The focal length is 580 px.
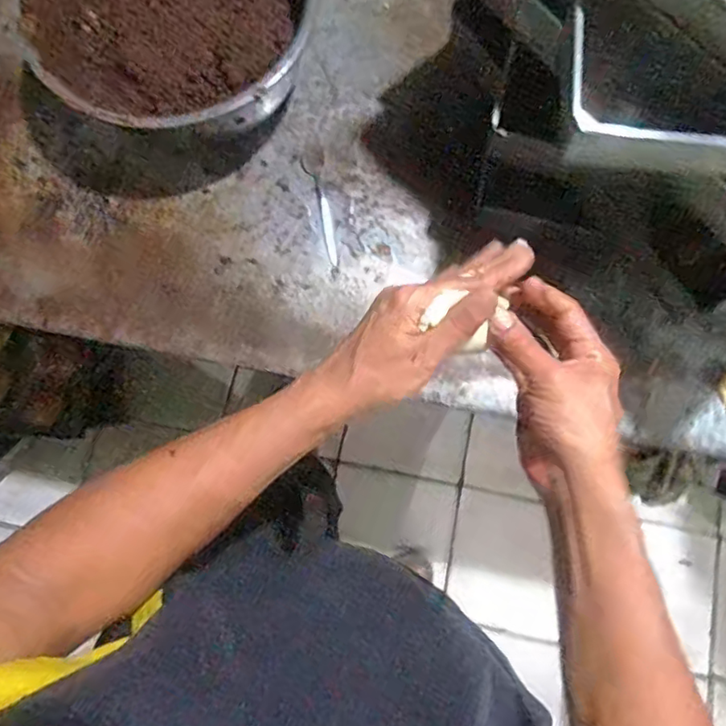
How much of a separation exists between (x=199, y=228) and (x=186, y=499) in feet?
1.50

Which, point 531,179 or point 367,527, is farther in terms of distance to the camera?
point 367,527

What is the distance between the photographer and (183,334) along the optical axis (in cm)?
72.7

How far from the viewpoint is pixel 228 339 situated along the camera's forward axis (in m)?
0.72

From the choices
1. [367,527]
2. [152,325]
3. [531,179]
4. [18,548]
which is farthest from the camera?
[367,527]

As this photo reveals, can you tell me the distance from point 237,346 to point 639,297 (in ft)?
1.59

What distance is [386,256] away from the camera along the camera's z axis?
72.0 cm

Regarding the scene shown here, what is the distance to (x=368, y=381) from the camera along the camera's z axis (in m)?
0.38

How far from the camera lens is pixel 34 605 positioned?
0.33m

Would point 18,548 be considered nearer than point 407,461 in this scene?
Yes

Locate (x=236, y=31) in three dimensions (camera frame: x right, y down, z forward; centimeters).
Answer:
(-15.9, -41.9, 71.6)

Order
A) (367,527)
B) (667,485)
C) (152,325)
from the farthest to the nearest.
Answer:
(367,527) > (667,485) > (152,325)

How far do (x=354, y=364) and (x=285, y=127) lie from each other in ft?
1.63

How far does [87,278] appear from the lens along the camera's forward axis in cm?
75.0

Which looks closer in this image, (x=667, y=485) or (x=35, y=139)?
(x=35, y=139)

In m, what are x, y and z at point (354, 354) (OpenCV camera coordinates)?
(-0.006, -0.006, 0.387)

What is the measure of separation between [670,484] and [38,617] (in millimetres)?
816

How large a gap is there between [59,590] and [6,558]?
4.0 cm

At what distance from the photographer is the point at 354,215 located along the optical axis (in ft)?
2.40

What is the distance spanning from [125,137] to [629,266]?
0.65 m

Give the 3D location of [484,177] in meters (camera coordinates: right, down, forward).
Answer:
(0.144, -0.220, 0.674)

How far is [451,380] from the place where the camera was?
0.69 m

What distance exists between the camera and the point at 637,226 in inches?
25.47
